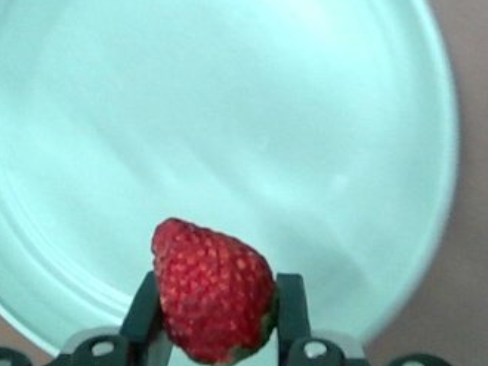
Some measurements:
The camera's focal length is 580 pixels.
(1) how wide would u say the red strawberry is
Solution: Approx. 30 millimeters
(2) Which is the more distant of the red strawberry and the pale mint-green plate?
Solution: The pale mint-green plate
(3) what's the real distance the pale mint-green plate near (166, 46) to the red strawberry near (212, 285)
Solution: Approx. 99 millimeters
